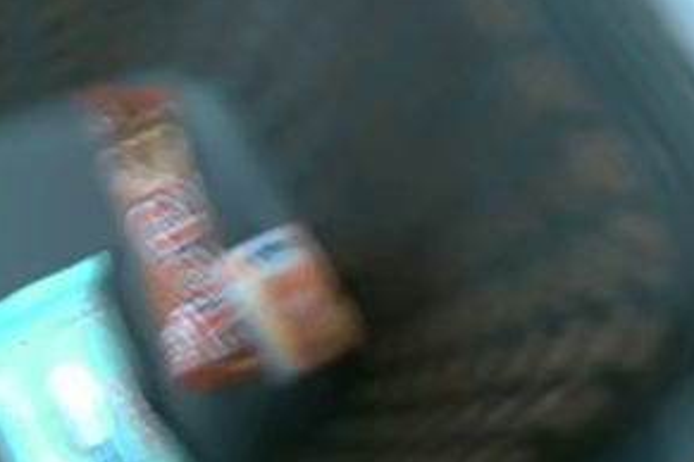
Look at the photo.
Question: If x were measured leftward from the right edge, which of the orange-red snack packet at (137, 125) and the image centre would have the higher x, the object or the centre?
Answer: The object

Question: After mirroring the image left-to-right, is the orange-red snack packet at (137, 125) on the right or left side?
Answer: Right

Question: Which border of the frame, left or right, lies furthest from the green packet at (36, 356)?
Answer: Right

